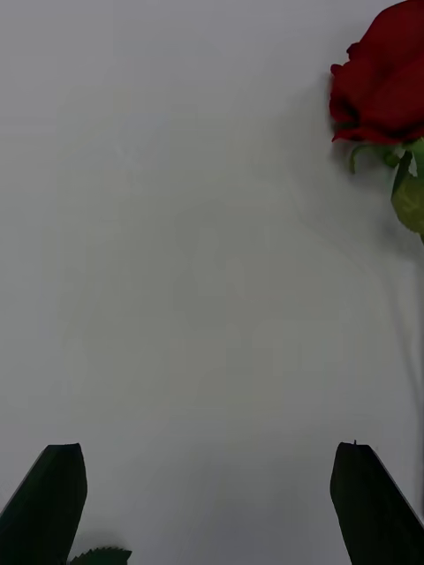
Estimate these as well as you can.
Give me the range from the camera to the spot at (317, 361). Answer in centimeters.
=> I'd estimate 22.0 cm.
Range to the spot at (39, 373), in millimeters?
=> Estimated at 187 mm.
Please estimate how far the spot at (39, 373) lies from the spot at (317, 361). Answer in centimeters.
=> Roughly 16.4 cm.
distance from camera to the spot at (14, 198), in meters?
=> Depth: 0.193 m.
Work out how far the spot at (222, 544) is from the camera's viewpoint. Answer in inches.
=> 7.8 in or so.
